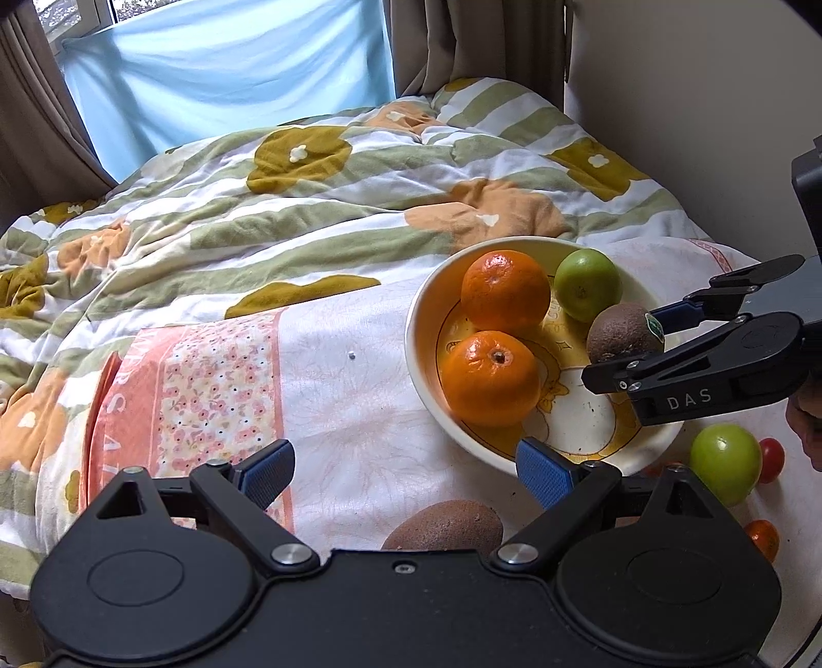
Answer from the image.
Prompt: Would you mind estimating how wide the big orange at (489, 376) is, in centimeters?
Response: 5.5cm

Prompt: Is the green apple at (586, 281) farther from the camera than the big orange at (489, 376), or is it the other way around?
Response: the green apple

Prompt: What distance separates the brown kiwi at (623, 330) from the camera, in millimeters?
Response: 197mm

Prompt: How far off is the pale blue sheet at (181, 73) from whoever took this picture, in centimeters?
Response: 87.8cm

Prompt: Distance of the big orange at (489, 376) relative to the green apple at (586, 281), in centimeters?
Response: 10.8cm

